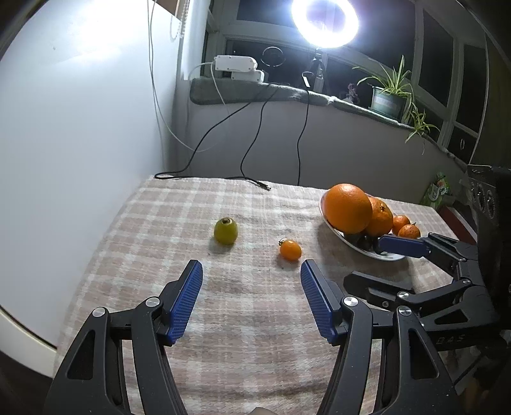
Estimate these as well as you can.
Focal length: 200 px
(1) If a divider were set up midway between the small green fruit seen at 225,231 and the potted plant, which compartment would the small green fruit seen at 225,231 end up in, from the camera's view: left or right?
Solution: left
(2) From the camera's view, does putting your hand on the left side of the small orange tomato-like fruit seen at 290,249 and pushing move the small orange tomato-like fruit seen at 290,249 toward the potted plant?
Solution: yes
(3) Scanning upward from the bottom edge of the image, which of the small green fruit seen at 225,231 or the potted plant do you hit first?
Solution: the small green fruit
